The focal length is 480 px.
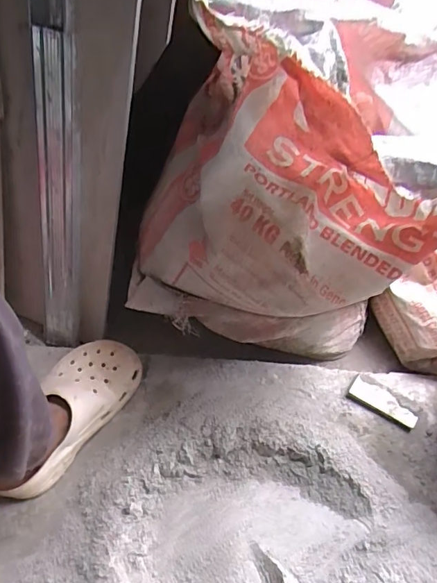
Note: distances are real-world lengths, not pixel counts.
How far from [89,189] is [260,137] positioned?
0.856 ft

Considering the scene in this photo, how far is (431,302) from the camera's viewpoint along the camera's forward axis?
0.723 metres

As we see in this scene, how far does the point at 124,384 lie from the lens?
66.3cm

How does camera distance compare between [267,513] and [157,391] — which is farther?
[157,391]

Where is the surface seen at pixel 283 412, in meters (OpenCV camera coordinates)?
(0.092, 0.175, 0.673)

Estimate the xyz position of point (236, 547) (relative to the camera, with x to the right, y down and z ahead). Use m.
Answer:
(0.024, 0.324, 0.562)

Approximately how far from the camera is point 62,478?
0.614 metres

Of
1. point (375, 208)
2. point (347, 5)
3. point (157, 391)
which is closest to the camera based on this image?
point (375, 208)

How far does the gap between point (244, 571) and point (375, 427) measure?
279mm

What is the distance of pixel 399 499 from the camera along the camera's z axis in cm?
60.9

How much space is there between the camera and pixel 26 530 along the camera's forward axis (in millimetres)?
577

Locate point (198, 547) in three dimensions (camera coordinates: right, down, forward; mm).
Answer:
(-26, 322, 559)

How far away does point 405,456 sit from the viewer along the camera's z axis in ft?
2.158

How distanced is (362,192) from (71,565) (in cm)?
52.7

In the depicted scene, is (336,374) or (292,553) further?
(336,374)

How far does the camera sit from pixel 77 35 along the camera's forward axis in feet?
1.758

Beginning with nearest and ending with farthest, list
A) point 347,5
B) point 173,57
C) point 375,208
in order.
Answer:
point 375,208
point 347,5
point 173,57

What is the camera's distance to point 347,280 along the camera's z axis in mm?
530

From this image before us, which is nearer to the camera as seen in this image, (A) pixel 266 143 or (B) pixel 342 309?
(A) pixel 266 143

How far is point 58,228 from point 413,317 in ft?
1.704

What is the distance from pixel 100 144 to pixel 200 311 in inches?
9.29

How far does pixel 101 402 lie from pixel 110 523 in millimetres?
160

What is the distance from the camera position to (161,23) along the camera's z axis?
58.8cm
